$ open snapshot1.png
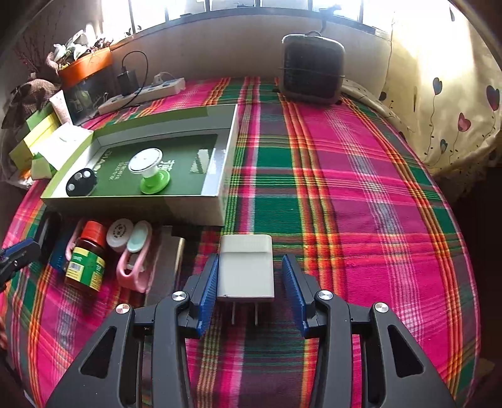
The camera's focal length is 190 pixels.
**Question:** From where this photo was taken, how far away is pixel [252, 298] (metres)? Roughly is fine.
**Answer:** about 0.10 m

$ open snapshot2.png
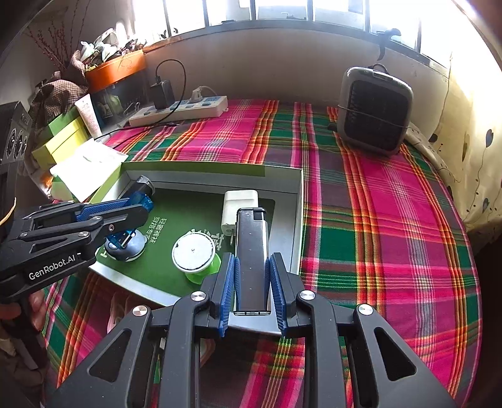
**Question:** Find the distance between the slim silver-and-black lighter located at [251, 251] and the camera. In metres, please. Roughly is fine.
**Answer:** about 0.12 m

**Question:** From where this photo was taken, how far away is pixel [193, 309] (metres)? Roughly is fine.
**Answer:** about 0.07 m

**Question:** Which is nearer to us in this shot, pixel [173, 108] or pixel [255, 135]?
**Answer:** pixel [255, 135]

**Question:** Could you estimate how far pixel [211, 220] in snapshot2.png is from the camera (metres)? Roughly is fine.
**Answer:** about 0.19 m

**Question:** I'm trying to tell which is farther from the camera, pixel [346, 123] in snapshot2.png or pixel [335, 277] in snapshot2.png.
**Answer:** pixel [346, 123] in snapshot2.png

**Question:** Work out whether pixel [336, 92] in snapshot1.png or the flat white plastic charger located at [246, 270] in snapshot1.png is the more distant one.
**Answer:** pixel [336, 92] in snapshot1.png

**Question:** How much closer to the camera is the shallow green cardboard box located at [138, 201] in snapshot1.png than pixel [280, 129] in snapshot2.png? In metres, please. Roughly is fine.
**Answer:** 0.19 m

